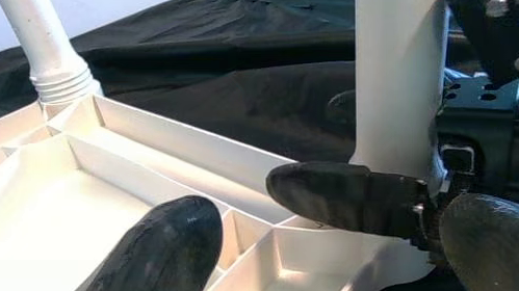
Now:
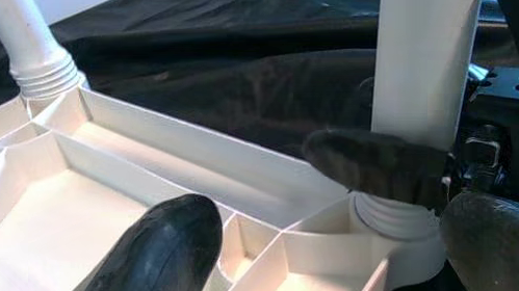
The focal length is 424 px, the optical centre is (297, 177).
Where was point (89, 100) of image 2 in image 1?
[102, 106]
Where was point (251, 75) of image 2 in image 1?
[254, 85]
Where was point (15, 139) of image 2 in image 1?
[30, 139]
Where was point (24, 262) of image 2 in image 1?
[34, 252]
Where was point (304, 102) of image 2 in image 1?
[303, 111]
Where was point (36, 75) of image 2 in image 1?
[54, 81]
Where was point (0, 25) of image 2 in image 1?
[23, 34]
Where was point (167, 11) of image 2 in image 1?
[177, 28]
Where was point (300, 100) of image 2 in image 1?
[299, 109]
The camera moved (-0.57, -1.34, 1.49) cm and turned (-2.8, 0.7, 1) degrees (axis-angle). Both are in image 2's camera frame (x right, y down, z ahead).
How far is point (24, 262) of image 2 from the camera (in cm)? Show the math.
Same point in image 1: (34, 252)
Lens distortion: small
Corrected for the turn = (34, 252) rotated by (2.8, -0.7, -1) degrees = (30, 236)
Shift in y = 236 − 262 = -26 px
Pixels from centre = 236 − 177 = 59 px
Depth = (focal length × move down − pixels from centre × move ahead) / shift = (424 × (-1.34) − 59 × 1.49) / (-26) = (-568.16 − 87.91) / (-26) = -656.07 / (-26) = 25.2 cm
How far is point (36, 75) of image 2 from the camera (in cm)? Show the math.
Same point in image 1: (54, 81)
Lens distortion: small
Corrected for the turn = (54, 81) rotated by (2.8, -0.7, -1) degrees = (42, 63)
Shift in y = 63 − 75 = -12 px
Pixels from centre = 63 − 177 = -114 px
Depth = (focal length × move down − pixels from centre × move ahead) / shift = (424 × (-1.34) − (-114) × 1.49) / (-12) = (-568.16 − (-169.86)) / (-12) = -398.3 / (-12) = 33.2 cm
